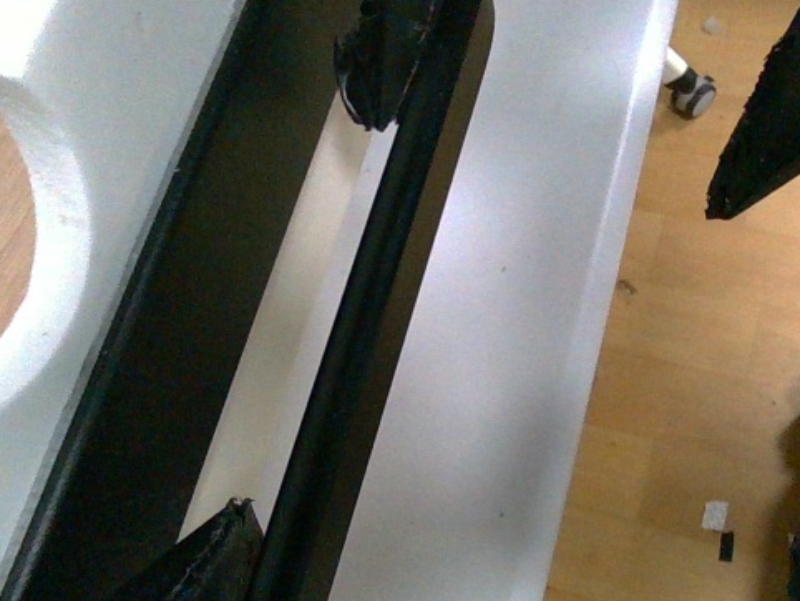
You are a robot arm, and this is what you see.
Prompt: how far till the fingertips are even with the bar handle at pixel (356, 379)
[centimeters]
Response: 0.7 centimeters in the pointing direction.

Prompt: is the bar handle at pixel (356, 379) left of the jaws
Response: yes

